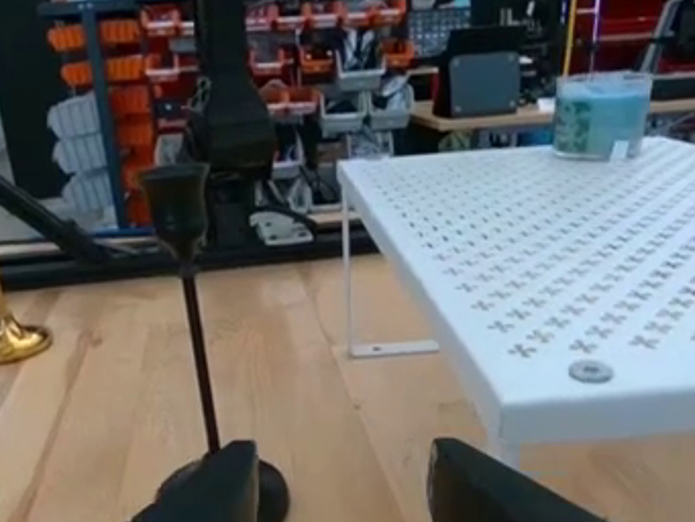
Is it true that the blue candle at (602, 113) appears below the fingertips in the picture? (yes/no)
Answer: no
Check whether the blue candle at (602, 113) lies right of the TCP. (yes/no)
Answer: yes
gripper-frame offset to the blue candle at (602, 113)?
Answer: right: 17.1 centimetres, up: 5.2 centimetres, forward: 29.8 centimetres
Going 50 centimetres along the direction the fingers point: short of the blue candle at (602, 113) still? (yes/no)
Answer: no
